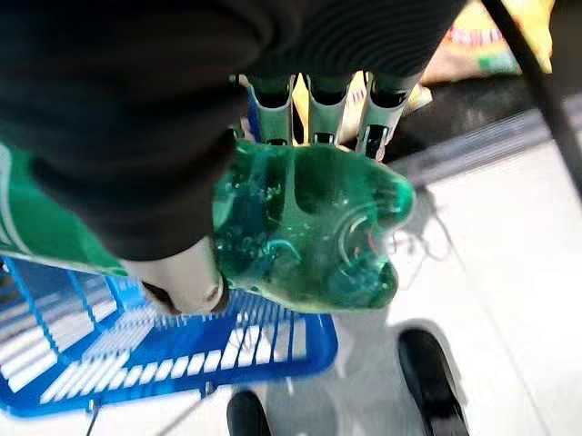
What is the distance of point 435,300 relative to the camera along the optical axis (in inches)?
21.54

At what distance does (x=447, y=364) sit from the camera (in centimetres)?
50.0

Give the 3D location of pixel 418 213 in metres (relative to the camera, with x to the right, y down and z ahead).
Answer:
(0.282, -0.036, 0.574)

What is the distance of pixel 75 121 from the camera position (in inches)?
1.84

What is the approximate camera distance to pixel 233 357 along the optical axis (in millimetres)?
298

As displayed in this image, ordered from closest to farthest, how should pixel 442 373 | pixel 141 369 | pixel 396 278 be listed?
pixel 396 278, pixel 141 369, pixel 442 373

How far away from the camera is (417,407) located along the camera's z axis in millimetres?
509

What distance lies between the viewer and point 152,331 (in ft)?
1.35

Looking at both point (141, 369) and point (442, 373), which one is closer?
point (141, 369)

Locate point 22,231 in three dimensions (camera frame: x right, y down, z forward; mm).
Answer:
(-105, 0, 118)

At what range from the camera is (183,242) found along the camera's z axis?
7.4 cm

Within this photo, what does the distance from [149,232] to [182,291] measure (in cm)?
2.8

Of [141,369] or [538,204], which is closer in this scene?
[141,369]

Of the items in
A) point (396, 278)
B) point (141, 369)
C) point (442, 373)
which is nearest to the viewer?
point (396, 278)

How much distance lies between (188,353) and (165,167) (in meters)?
0.32

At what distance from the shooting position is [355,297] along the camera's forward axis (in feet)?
0.35

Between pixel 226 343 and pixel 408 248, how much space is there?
1.349 feet

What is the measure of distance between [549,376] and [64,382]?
752 mm

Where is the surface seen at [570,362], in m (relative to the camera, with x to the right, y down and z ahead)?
(0.511, 0.229, 0.491)

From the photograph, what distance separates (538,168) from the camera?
21.07 inches

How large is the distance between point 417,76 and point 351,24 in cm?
5.4

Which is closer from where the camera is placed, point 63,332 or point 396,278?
point 396,278

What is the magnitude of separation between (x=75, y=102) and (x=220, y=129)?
0.03 meters
